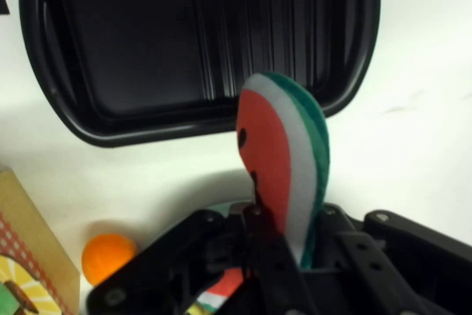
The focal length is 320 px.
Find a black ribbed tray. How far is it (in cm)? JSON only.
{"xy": [141, 61], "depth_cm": 26.4}
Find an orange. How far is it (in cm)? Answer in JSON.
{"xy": [108, 258], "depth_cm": 30.0}
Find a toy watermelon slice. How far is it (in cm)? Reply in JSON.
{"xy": [270, 145], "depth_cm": 13.5}
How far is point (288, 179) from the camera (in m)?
0.13
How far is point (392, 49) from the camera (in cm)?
26.4
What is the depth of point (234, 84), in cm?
27.1
